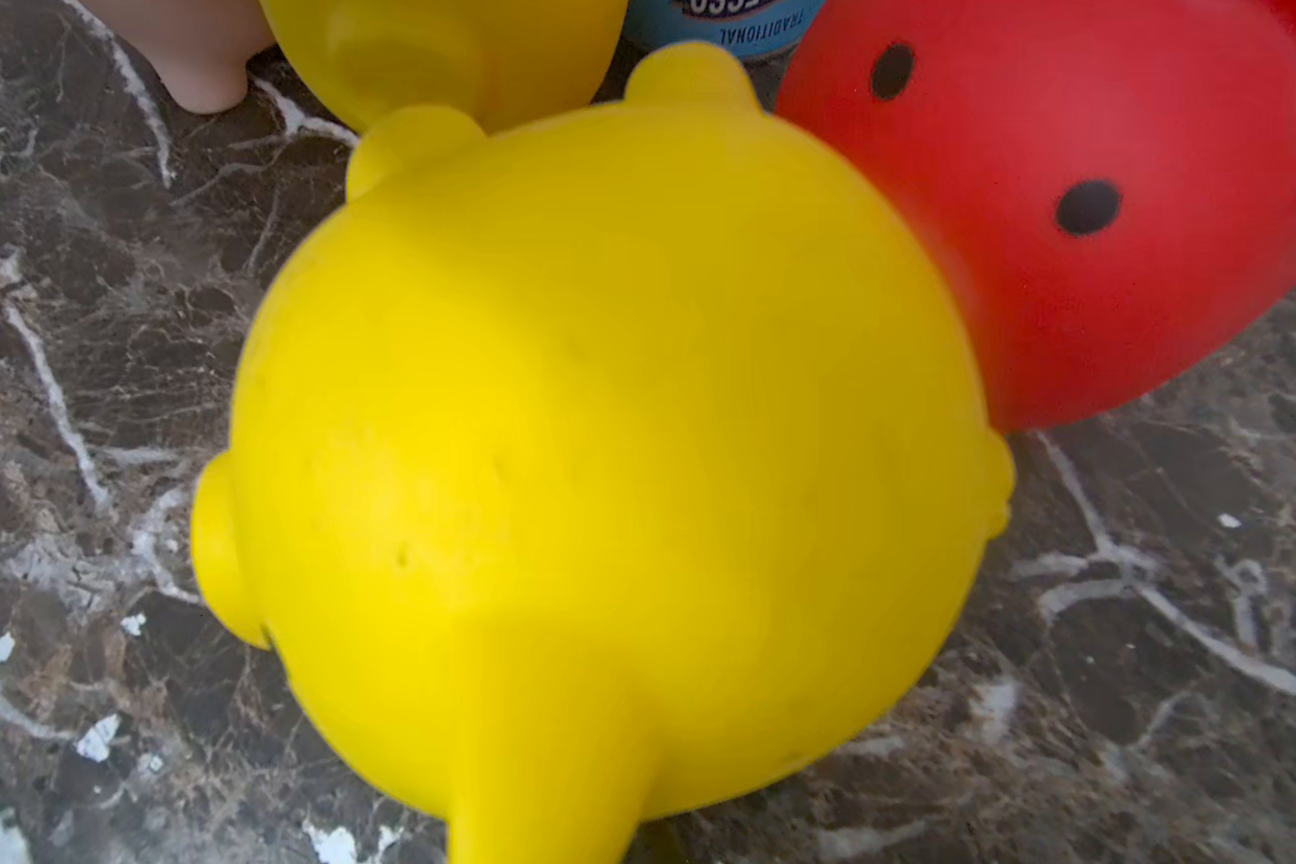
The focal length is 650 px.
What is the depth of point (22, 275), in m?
0.20
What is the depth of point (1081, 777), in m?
0.14
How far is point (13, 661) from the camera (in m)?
0.16
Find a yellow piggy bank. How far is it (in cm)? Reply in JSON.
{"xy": [473, 20], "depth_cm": 14.5}
